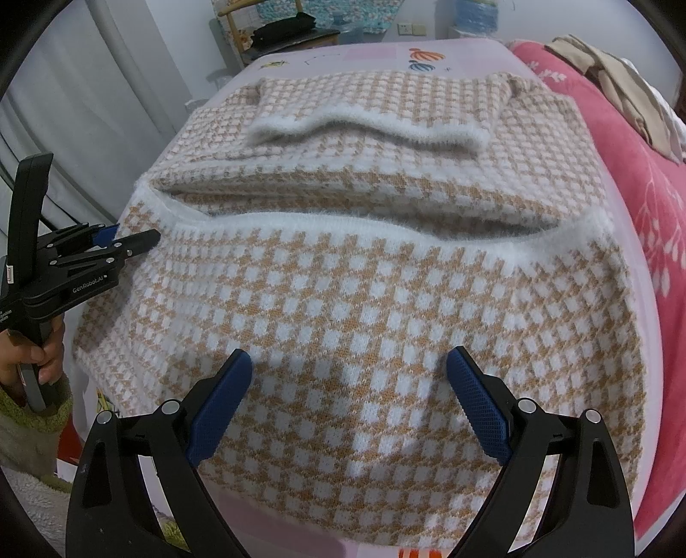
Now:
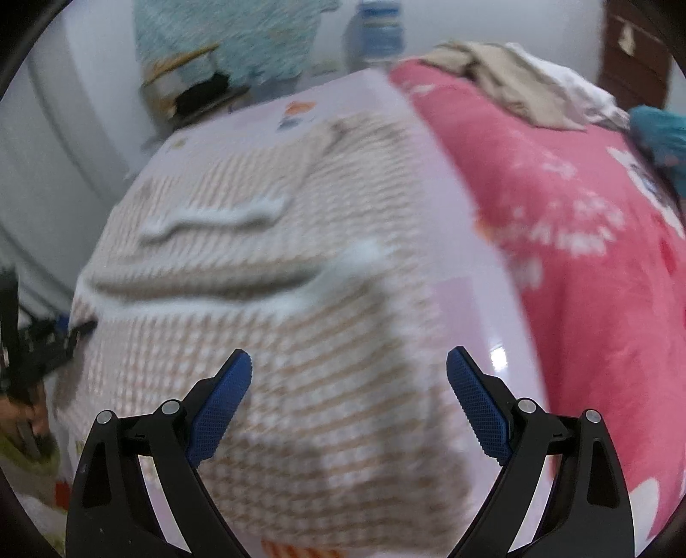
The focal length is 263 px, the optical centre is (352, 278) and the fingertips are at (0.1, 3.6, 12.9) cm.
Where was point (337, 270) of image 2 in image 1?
[580, 230]
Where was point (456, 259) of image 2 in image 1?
[631, 252]
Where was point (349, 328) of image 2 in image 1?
[579, 295]
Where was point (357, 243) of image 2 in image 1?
[589, 208]
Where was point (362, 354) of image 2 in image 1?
[588, 326]
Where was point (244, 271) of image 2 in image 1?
[473, 197]
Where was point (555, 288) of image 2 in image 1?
[677, 301]
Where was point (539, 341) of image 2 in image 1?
[663, 344]
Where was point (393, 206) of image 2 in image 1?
[592, 182]
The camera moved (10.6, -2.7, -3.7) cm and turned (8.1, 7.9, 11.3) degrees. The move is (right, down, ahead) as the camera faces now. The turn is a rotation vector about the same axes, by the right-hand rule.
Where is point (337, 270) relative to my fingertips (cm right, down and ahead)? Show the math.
Match in image 1: (580, 230)
Lens distortion: too large to triangulate
Estimated depth ≈ 15.7 cm
Right of the camera = (x - centre x) · depth / focal length = (337 - 352) · 15.7 / 263 = -0.9 cm
Down from the camera = (y - centre y) · depth / focal length = (270 - 278) · 15.7 / 263 = -0.5 cm
Offset = (right, down, depth) - fingertips = (-0.9, -0.5, 15.7) - (0.1, 3.6, 12.9) = (-1.0, -4.1, 2.8) cm
Between the fingers? no
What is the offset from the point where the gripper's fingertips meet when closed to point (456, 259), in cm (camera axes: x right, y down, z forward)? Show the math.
Match in image 1: (631, 252)
Lens distortion: too large to triangulate
Estimated depth ≈ 17.3 cm
Right of the camera ≈ 7.3 cm
Down from the camera ≈ -1.3 cm
Offset = (right, down, depth) - fingertips = (7.3, -1.3, 17.3) - (0.1, 3.6, 12.9) = (7.2, -4.9, 4.4) cm
Between the fingers? no
